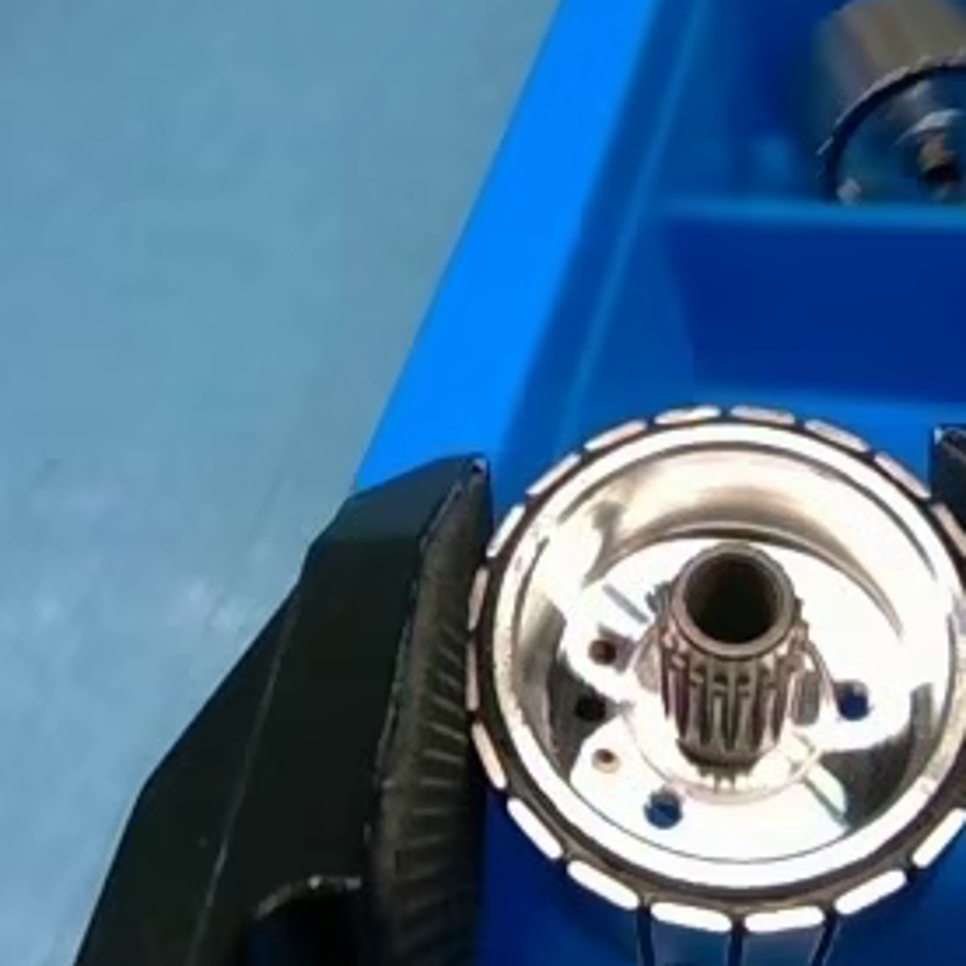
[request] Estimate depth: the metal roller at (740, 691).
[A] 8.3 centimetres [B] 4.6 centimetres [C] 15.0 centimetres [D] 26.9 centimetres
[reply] [A]
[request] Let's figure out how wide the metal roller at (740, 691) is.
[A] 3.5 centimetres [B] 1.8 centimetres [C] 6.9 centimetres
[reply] [A]
